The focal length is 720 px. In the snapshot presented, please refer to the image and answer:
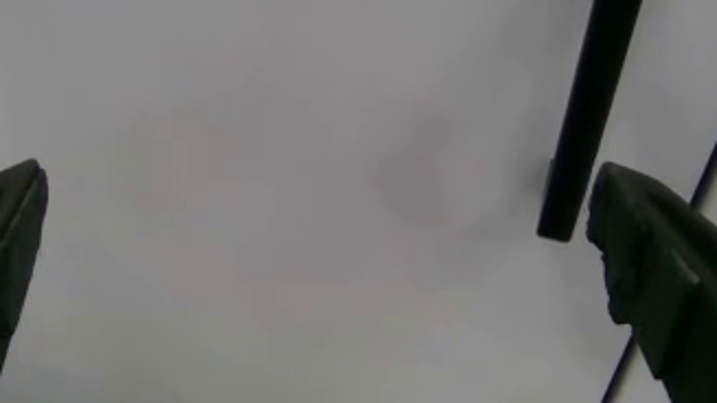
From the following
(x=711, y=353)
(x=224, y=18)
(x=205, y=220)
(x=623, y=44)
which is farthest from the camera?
(x=205, y=220)

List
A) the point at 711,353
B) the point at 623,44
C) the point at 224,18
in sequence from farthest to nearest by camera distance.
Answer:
the point at 224,18, the point at 623,44, the point at 711,353

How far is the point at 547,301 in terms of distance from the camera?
0.28m

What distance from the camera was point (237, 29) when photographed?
254 millimetres

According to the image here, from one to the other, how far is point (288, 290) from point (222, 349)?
69mm

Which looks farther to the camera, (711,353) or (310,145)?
(310,145)

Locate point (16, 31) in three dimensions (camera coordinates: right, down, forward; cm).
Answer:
(-14.4, -7.1, 28.5)

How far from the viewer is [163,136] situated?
29.5 centimetres

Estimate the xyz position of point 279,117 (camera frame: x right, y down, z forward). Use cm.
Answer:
(-3.1, -3.2, 27.1)

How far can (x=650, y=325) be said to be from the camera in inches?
4.38

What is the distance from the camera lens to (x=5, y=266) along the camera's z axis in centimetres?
9.8

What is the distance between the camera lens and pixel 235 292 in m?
0.34

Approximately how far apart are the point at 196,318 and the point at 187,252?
0.04 m

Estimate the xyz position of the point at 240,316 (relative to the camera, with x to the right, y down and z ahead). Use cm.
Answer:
(-5.9, 5.7, 34.9)

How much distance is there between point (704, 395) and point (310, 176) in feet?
0.65

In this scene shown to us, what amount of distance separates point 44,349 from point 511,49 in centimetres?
34.9

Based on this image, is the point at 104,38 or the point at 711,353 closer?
the point at 711,353

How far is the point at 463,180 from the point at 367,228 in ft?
0.16

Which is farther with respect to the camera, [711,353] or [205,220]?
[205,220]

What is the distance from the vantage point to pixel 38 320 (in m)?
0.41

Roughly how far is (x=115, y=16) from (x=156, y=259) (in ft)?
0.42

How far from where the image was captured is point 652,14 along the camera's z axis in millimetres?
209

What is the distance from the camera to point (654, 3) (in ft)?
0.68
